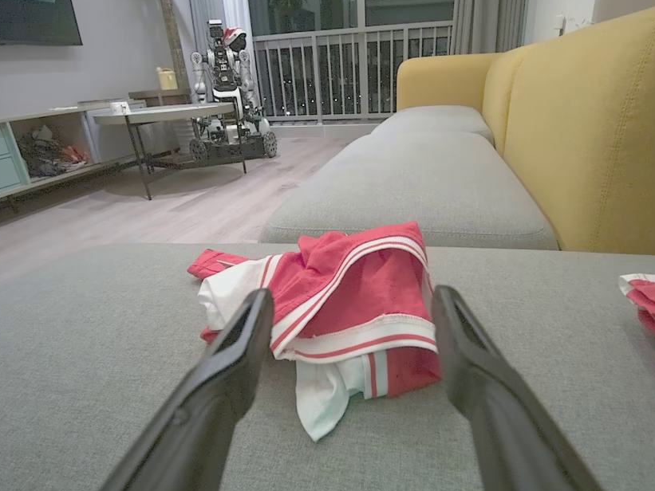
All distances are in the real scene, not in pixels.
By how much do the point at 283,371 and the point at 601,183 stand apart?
1.885 feet

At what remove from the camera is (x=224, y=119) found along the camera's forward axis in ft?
10.737

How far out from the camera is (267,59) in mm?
4269

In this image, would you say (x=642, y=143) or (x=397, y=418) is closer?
(x=397, y=418)

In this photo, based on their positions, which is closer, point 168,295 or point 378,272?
point 378,272

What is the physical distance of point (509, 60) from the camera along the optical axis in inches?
69.11

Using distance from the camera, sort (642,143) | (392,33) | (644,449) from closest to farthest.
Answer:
(644,449), (642,143), (392,33)

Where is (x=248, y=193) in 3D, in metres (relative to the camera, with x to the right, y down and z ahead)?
(-0.460, -0.304, 2.345)

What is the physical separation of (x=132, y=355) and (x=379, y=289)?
0.230 m

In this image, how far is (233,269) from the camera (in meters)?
0.349

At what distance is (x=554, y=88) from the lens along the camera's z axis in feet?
2.781

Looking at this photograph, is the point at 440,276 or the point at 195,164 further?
the point at 195,164

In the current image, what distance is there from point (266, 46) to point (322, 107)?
84.8 cm

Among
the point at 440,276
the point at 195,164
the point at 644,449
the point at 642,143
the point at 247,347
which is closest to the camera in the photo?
the point at 247,347

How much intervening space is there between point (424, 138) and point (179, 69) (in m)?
2.886

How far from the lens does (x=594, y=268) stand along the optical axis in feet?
1.407

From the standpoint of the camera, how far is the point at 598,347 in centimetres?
29.9

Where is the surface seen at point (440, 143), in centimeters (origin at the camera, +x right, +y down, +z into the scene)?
(36.9, -33.1, 128.4)

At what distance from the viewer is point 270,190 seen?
2.351m

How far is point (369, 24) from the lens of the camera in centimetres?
386.0

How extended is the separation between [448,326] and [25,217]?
8.848 ft

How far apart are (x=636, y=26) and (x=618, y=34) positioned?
4.6 centimetres

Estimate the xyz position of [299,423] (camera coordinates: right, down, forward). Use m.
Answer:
(-0.019, 0.122, 0.263)
